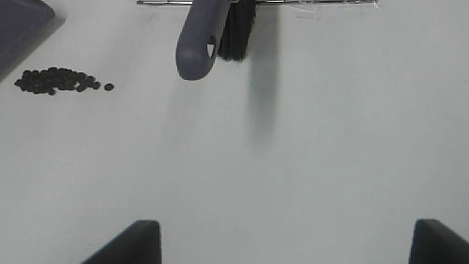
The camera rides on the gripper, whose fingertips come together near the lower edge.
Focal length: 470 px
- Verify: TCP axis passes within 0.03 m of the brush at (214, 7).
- nope
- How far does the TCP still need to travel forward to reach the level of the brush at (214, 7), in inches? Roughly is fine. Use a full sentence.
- The approach depth from the fingertips to the brush at (214, 7) is about 11 in.
